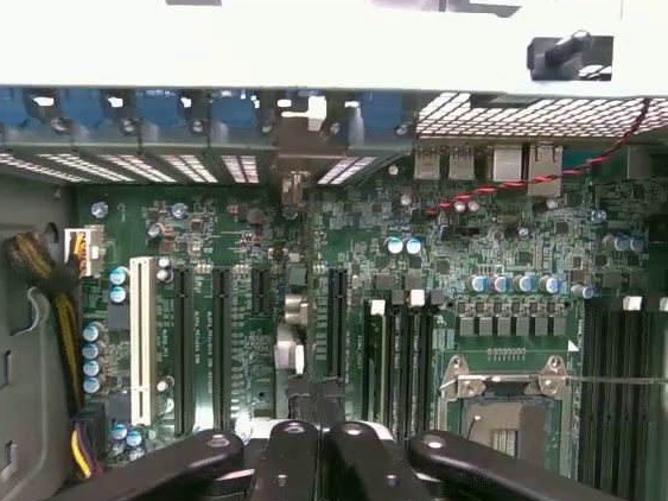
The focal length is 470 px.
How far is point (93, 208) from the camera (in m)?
0.243
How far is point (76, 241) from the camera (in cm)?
21.8
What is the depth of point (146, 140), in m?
0.139
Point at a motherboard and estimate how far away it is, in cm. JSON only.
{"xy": [439, 312], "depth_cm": 25.4}
